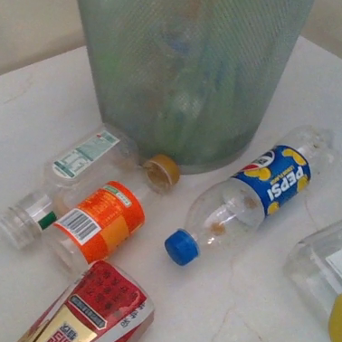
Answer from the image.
Input: In gripper terms, how much left/right and up/down until the tool tip points at the red-label bottle at <88, 321>?
Output: left: 4.6 cm / down: 13.5 cm
Input: How far does the hand have to reach forward to get level with the red-label bottle at <88, 321>?
Output: approximately 12.1 cm
Input: i need the depth for the Pepsi bottle at <255, 195>
Output: approximately 34.5 cm
